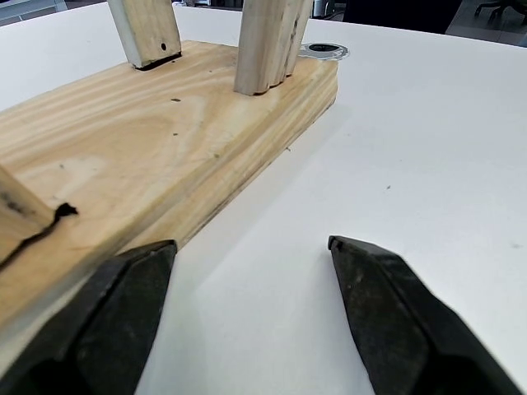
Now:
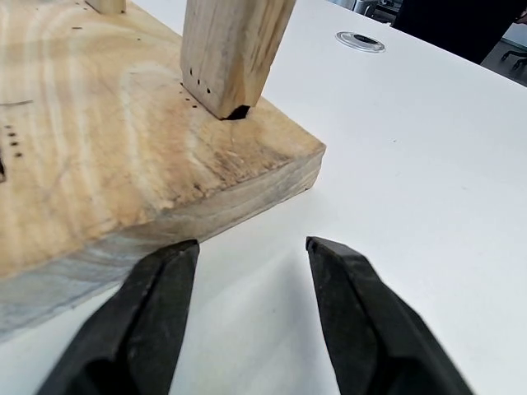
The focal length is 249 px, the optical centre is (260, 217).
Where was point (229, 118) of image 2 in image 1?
moved
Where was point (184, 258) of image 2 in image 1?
on the gripper
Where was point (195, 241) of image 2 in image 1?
on the gripper
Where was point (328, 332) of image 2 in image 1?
on the gripper
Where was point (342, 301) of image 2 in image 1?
on the gripper
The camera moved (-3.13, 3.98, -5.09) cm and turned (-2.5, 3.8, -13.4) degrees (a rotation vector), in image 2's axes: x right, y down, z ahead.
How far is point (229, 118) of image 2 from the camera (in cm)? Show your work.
In image 1: it moved, so can't triangulate
Depth ≈ 12.6 cm
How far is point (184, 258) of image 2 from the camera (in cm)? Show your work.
In image 1: it moves with the camera, so can't triangulate
Depth ≈ 8.2 cm
